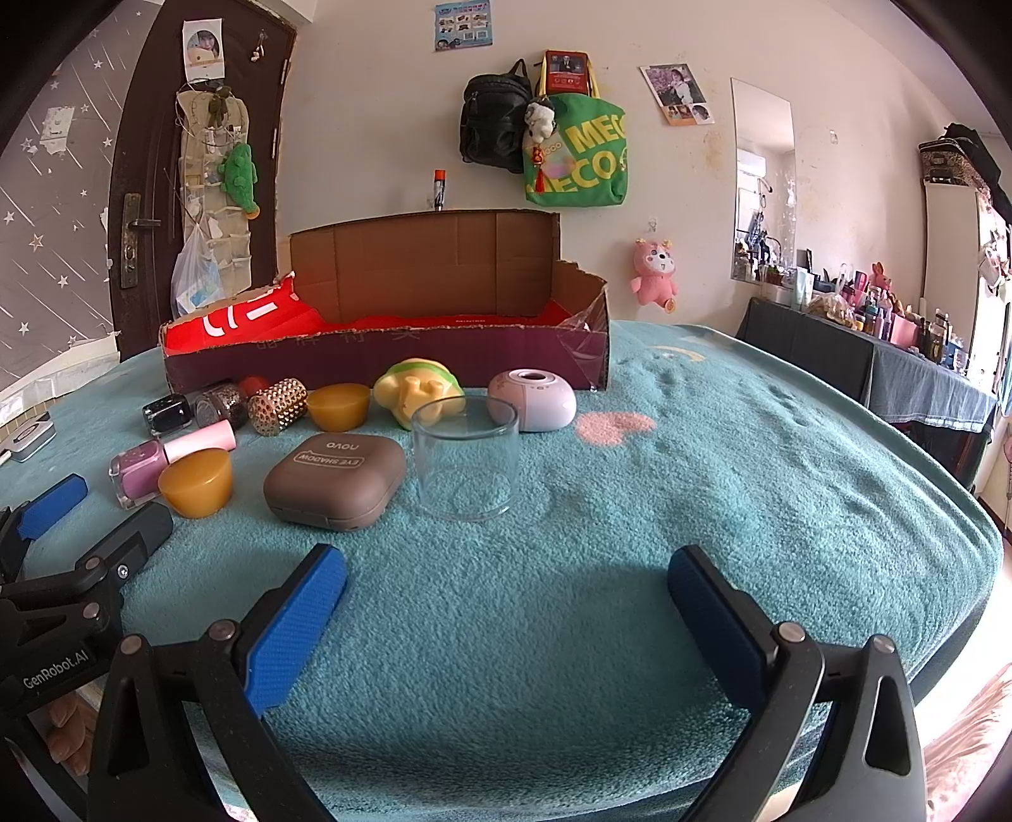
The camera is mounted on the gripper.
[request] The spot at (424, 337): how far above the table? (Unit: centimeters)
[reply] 3.7 cm
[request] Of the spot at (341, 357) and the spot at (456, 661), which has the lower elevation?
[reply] the spot at (456, 661)
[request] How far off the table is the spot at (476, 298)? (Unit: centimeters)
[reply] 3.1 cm
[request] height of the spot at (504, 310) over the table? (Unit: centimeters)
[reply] 1.6 cm
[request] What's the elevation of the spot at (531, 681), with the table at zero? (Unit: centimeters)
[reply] 0.0 cm
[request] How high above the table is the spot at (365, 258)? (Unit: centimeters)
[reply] 9.1 cm
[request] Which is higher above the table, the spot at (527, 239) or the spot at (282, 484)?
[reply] the spot at (527, 239)
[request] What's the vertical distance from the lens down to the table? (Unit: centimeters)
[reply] 8.5 cm
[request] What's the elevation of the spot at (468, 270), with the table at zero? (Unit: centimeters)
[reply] 6.7 cm
